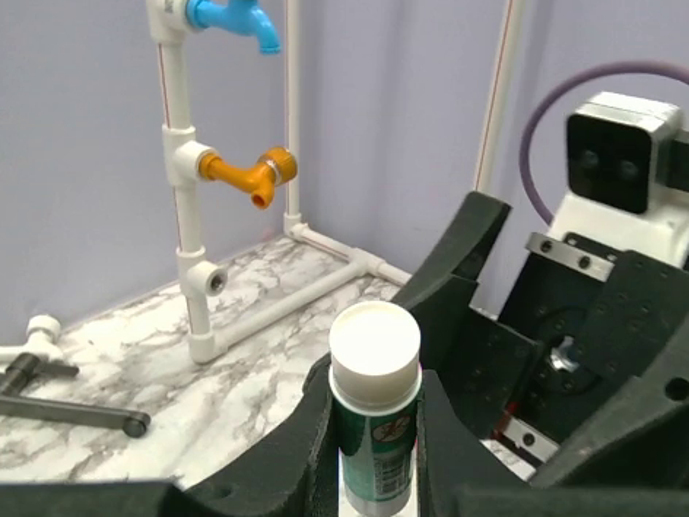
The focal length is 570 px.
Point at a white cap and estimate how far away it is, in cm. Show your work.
Location: (375, 339)
Edges: (374, 301), (374, 408)
Size in the image = 408 - 301 = 107 px
Real size ≈ 2.1 cm
Distance from the camera = focal length · real size / size in the image = 570 · 2.1 / 107 = 11.2 cm
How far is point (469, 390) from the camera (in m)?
0.258
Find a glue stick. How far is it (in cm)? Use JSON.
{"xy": [375, 376], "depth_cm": 10.5}
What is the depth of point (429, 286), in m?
0.239
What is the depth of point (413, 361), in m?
0.109
